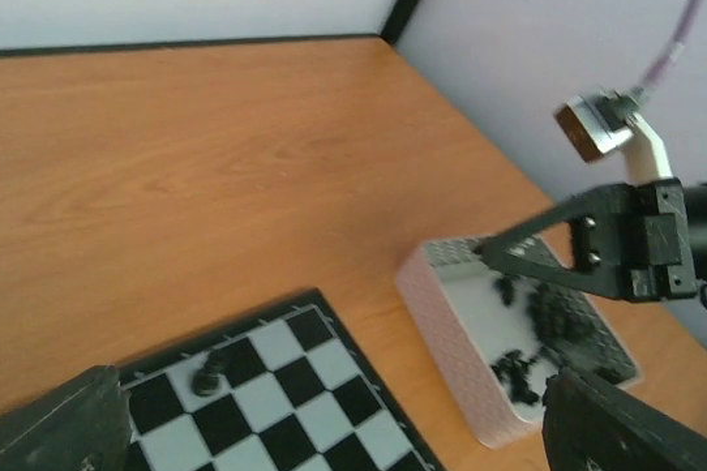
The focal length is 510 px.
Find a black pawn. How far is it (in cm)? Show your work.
Pixel: (208, 376)
Edge pixels: (201, 395), (217, 351)
Apparent size = sqrt((217 - 201)^2 + (395 - 351)^2) = 47 px
Actual size ≈ 3.2 cm
Depth = focal length * actual size / apparent size = 510 * 3.2 / 47 = 34.7 cm
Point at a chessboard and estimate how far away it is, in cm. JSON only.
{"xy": [303, 440], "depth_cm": 33.3}
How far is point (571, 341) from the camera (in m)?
0.50
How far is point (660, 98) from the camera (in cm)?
63.8
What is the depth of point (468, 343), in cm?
40.6
